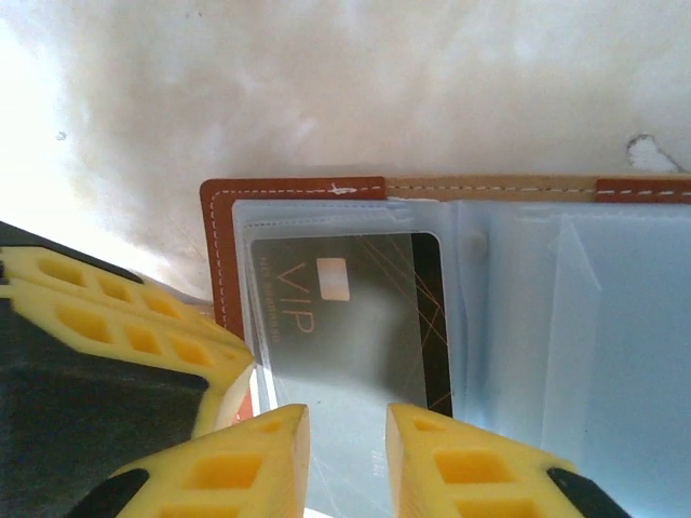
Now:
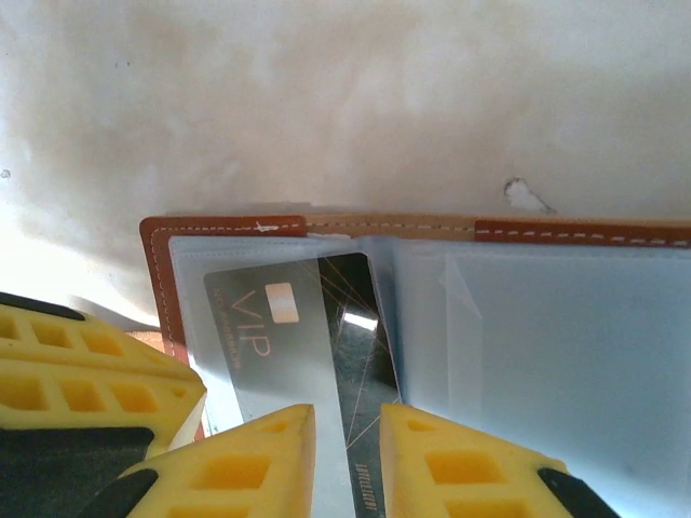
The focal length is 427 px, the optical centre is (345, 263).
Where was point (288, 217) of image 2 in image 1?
[369, 178]
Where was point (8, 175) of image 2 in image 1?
[63, 137]
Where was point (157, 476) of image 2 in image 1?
on the gripper
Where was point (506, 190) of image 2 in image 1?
[629, 149]
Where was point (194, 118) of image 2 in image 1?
[268, 72]
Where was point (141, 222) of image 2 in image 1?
[203, 185]
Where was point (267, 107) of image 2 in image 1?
[351, 58]
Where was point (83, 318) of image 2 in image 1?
[142, 282]
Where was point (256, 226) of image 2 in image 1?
[331, 188]
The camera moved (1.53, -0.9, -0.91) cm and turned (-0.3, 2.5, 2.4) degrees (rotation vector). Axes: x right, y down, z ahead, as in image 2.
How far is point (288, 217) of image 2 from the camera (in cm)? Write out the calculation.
In image 1: (369, 178)
Lens distortion: small
Without the rotation = (369, 178) rotated by (0.3, -2.5, -2.4) degrees = (347, 175)
Parallax in x = 347 − 288 = 59 px
Pixels from centre = 347 − 345 = 2 px
Depth = (focal length × move right − pixels from centre × move ahead) ÷ parallax = (427 × 1.53 − 2 × (-0.91)) ÷ 59 = (653.31 − (-1.82)) ÷ 59 = 655.13 ÷ 59 = 11.1 cm
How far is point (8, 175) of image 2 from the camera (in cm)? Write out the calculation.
In image 1: (63, 137)
Lens distortion: small
Without the rotation = (63, 137) rotated by (0.3, -2.5, -2.4) degrees = (30, 143)
Parallax in y = 143 − 175 = -32 px
Pixels from centre = 143 − 263 = -120 px
Depth = (focal length × move down − pixels from centre × move ahead) ÷ parallax = (427 × (-0.9) − (-120) × (-0.91)) ÷ (-32) = (-384.3 − 109.2) ÷ (-32) = -493.5 ÷ (-32) = 15.4 cm
